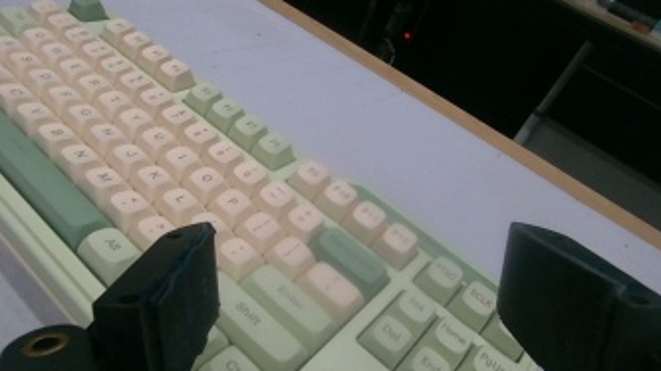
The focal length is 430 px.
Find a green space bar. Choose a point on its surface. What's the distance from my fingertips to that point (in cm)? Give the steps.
Where the fingertips would meet: pixel (358, 263), depth ≈ 11.2 cm
Green space bar: pixel (72, 217), depth ≈ 17.0 cm
Forward = object depth − fingertip depth = 17.0 − 11.2 = 5.8 cm
Right of the fingertips ≈ -10.9 cm
Down from the fingertips ≈ -1.5 cm
Total distance = √(forward² + right² + down²) = √(5.8² + (-10.9)² + (-1.5)²) = 12.4 cm
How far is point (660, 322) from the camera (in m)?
0.067
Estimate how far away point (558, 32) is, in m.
1.393
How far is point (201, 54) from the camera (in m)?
0.369
